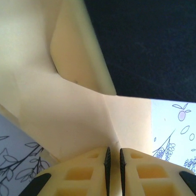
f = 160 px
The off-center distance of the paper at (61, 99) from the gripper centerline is 1 in to the left.
